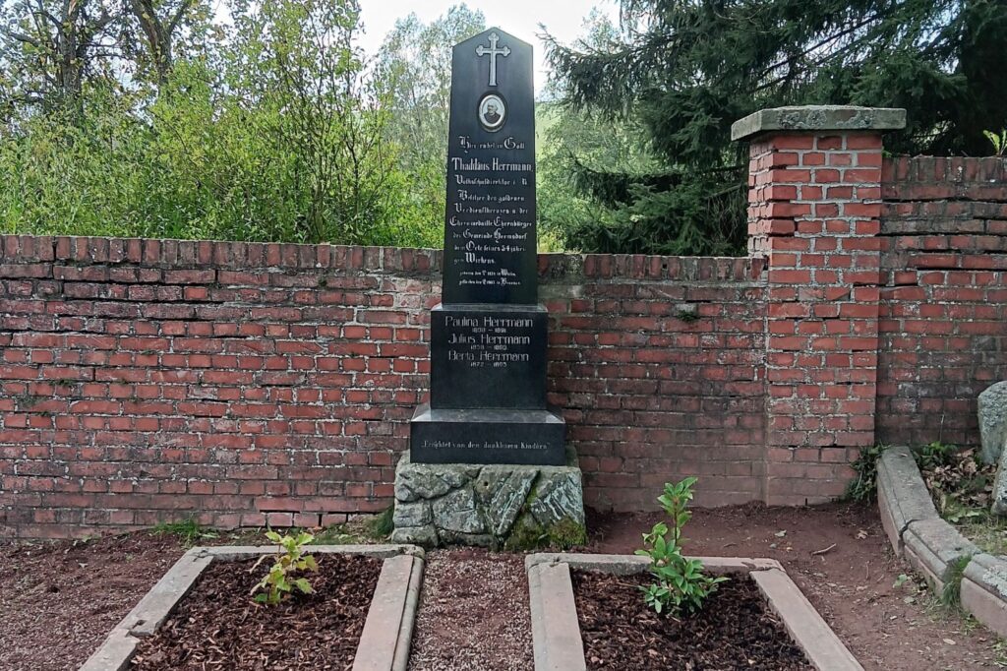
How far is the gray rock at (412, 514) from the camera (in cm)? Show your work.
Endpoints: (392, 516), (432, 513)
Actual size ≈ 19.4 cm
Size in the image = √((432 - 392)² + (516 - 513)²) = 40 px
Focal length ≈ 820 px
Distance from the camera = focal length · actual size / size in the image = 820 · 19.4 / 40 = 397.7 cm
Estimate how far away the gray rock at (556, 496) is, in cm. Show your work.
Endpoints: (556, 467), (556, 524)
Actual size ≈ 28.0 cm
Size in the image = 524 - 467 = 57 px
Distance from the camera = focal length · actual size / size in the image = 820 · 28.0 / 57 = 402.8 cm
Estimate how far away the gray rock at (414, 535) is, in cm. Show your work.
Endpoints: (390, 539), (437, 535)
Actual size ≈ 23.1 cm
Size in the image = √((437 - 390)² + (539 - 535)²) = 47 px
Distance from the camera = focal length · actual size / size in the image = 820 · 23.1 / 47 = 403.0 cm
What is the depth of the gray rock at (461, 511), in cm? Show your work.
Endpoints: (432, 514), (482, 514)
Actual size ≈ 24.2 cm
Size in the image = 482 - 432 = 50 px
Distance from the camera = focal length · actual size / size in the image = 820 · 24.2 / 50 = 396.9 cm
